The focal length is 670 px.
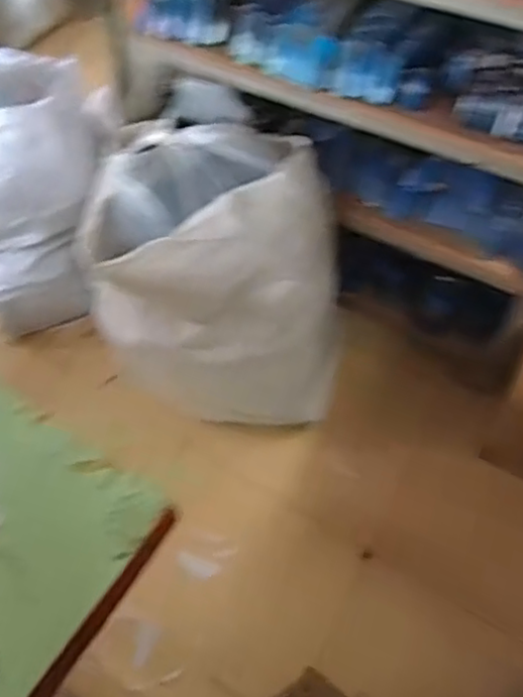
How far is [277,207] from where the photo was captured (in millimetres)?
1442

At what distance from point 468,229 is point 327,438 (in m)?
0.62

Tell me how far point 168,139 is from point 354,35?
489mm

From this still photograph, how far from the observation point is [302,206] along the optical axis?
1.48 m

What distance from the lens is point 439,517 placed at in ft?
5.53

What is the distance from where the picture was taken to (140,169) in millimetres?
1409

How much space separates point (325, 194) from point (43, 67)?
76.6cm

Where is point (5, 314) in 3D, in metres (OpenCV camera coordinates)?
(-0.705, -0.095, 1.804)

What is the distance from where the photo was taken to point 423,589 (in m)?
1.62

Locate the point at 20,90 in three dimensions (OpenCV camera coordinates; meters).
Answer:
(-0.600, -0.643, 1.576)

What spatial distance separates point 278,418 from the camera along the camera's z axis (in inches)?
66.92

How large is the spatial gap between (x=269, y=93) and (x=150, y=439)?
926mm

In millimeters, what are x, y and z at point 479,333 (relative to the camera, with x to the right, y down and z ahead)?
(552, -43, 1748)

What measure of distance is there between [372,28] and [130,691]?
1427 millimetres

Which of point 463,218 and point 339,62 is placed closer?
point 339,62

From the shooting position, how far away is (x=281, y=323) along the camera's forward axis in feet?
5.20

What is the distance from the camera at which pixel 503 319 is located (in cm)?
171.5

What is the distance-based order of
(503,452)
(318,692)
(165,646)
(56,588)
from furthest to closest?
(503,452)
(165,646)
(318,692)
(56,588)

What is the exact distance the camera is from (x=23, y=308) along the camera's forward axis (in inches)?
70.88

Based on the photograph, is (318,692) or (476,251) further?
(476,251)

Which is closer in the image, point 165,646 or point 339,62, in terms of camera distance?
point 339,62

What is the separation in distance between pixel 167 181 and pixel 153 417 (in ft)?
2.13

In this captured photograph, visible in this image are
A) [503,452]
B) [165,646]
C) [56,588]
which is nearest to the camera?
[56,588]
